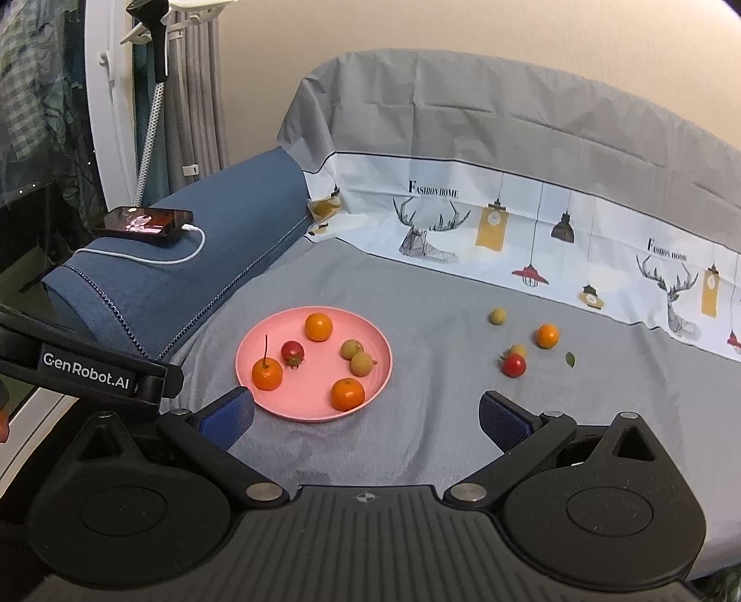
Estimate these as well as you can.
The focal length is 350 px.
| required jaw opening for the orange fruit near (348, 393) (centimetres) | 4 |
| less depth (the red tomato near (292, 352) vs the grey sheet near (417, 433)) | grey sheet |
